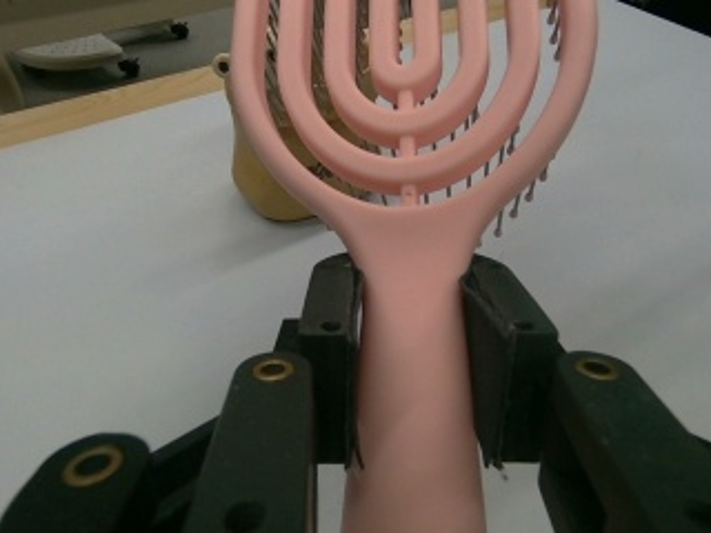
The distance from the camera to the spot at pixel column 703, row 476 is 0.048 m.
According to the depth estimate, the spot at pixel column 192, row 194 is 0.291 m from the camera.
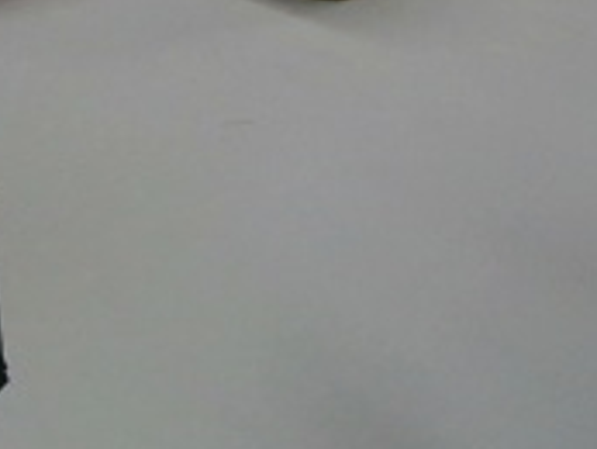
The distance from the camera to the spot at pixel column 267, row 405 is 0.183 m.
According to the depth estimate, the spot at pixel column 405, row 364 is 0.185 m from the camera.
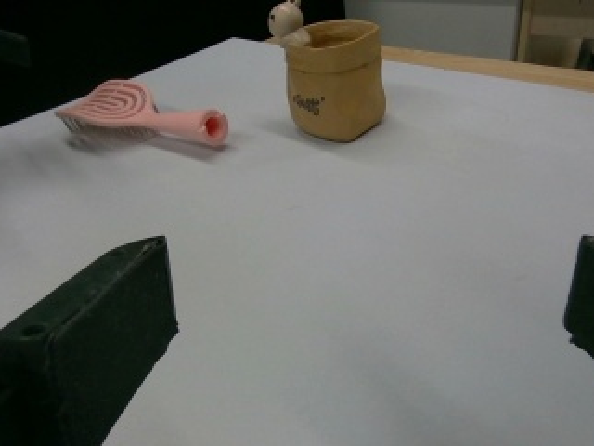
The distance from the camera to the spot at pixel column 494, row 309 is 0.181 m.
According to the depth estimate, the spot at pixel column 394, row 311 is 0.194 m from the camera.
